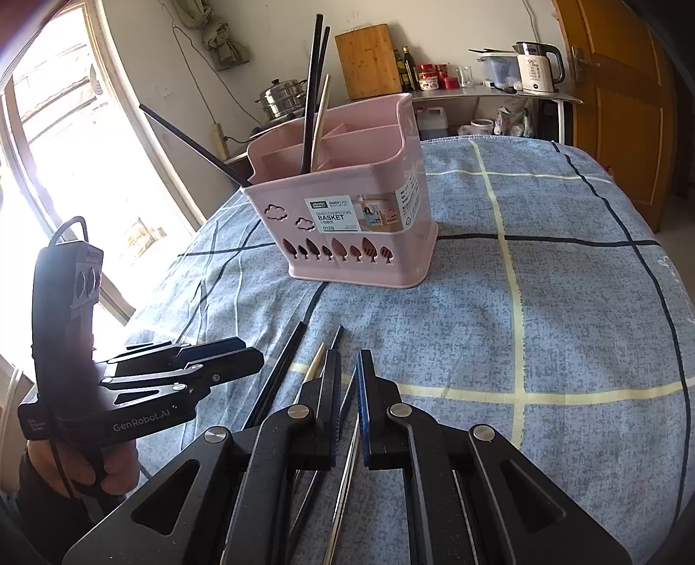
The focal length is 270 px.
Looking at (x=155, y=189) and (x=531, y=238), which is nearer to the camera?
(x=531, y=238)

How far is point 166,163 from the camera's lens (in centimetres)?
101.2

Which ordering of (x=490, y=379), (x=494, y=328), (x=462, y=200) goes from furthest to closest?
(x=462, y=200), (x=494, y=328), (x=490, y=379)

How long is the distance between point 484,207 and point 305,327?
0.222 meters

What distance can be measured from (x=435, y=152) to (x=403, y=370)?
1.213 feet

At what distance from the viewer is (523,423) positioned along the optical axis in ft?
0.375

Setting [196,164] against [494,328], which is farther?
[196,164]

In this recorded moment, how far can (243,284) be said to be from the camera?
0.960 feet

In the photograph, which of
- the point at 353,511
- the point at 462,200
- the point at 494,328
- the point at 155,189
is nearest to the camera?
the point at 353,511

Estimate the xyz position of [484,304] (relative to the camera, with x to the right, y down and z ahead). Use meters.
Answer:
(0.102, 0.009, 0.177)

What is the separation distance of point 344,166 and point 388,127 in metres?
0.051

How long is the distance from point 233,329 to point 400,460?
0.729 feet

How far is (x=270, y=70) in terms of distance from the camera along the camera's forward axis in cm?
117.7

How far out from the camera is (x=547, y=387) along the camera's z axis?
12.1 cm

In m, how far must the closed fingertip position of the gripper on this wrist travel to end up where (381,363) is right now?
0.054

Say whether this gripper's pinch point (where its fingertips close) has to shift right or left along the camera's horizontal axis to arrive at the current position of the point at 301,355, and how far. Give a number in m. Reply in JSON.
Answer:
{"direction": "left", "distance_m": 0.035}

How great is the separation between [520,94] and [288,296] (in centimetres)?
110.2

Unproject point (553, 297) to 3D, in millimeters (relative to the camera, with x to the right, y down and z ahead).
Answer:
(156, 4, 156)

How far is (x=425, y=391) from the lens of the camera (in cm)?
15.1

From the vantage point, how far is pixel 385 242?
0.644ft

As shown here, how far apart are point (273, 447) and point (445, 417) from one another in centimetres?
11.2

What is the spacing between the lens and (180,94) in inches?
36.03

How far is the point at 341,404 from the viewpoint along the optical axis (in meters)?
0.165

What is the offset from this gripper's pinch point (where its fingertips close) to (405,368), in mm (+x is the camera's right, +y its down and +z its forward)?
(38, 14, 39)

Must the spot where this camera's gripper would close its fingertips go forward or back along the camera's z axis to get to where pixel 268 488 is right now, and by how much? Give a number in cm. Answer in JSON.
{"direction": "back", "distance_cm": 8.2}

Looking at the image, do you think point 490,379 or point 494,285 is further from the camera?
point 494,285

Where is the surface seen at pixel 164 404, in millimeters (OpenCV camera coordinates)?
(-85, 53, 96)
